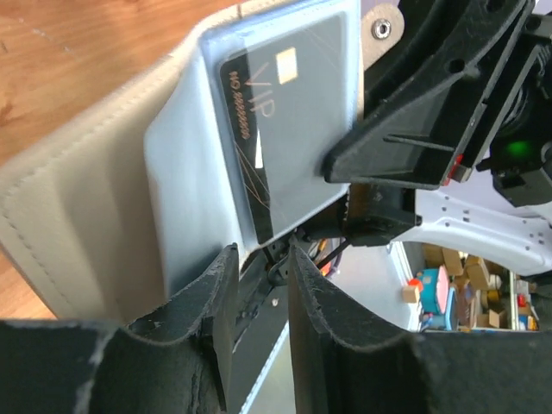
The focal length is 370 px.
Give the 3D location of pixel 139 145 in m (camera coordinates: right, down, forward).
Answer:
(-0.041, -0.019, 0.112)

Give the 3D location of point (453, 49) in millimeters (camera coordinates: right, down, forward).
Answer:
(84, -75, 178)

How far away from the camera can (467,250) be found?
0.456 meters

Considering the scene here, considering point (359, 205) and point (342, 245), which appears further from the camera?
point (342, 245)

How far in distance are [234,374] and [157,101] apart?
330 millimetres

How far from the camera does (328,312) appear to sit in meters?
0.085

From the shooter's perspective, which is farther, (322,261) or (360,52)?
(322,261)

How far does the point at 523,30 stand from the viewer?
18.2cm

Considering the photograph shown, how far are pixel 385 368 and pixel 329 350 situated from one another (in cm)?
1.6

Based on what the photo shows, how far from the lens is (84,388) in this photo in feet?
0.099

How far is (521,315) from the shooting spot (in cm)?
374.4

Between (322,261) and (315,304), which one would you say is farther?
(322,261)

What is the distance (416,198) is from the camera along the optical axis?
425 mm

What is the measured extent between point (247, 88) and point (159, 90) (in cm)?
2.9

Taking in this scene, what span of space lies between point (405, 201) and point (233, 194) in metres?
0.324

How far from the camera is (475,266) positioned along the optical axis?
378.5cm

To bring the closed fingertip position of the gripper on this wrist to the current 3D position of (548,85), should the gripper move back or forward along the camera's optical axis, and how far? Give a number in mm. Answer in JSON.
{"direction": "forward", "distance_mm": 85}

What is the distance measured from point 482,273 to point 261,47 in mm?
4246

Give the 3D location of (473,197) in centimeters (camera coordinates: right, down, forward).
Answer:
(23.7, -1.2, 45.3)

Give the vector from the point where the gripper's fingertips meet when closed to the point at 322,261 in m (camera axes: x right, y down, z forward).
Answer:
(0.070, 0.058, 0.378)

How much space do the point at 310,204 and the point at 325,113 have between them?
0.043 meters

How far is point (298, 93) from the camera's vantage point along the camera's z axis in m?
0.142

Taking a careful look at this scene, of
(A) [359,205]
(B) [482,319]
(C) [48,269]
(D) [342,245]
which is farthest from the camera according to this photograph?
(B) [482,319]

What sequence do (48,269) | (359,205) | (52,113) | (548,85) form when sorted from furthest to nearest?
1. (359,205)
2. (52,113)
3. (548,85)
4. (48,269)

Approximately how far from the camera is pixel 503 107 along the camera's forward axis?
20.0 cm

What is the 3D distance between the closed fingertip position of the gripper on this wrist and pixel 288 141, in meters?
0.046

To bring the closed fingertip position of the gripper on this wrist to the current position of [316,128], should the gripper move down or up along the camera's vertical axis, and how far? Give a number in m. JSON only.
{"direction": "up", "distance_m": 0.052}
